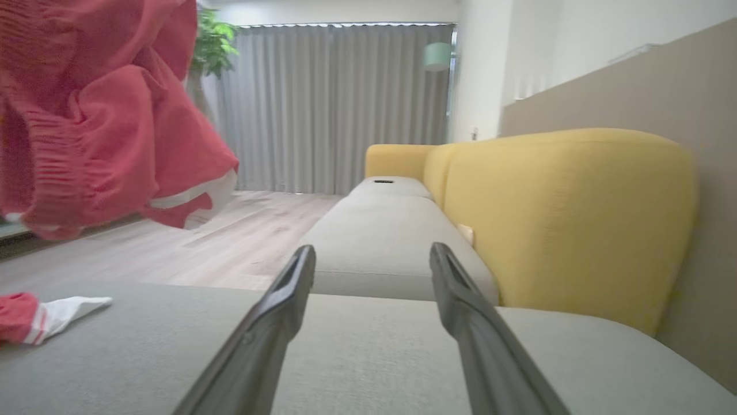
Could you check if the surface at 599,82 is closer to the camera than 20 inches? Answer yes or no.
no

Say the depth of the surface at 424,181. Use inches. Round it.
105 inches

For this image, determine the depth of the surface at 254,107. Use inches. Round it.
148 inches

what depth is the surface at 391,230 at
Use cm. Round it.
91 centimeters

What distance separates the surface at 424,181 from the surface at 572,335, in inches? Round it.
93 inches

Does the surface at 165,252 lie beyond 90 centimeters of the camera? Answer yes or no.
yes

